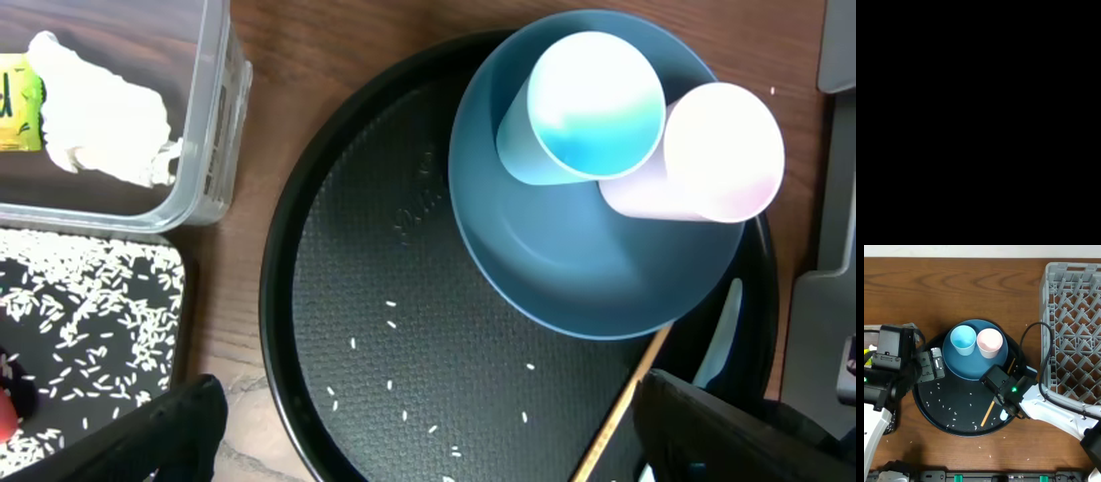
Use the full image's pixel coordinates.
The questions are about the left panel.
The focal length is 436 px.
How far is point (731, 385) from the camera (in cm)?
32.4
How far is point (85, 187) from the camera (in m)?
0.256
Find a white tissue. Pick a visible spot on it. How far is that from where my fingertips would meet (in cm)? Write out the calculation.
Where the fingertips would meet: pixel (426, 396), depth ≈ 9.5 cm
White tissue: pixel (100, 113), depth ≈ 23.4 cm
Forward = object depth - fingertip depth = 23.4 - 9.5 = 13.9 cm
Right of the fingertips ≈ -17.9 cm
Down from the fingertips ≈ -10.4 cm
Total distance = √(forward² + right² + down²) = √(13.9² + (-17.9)² + (-10.4)²) = 24.9 cm
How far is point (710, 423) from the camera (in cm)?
7.2
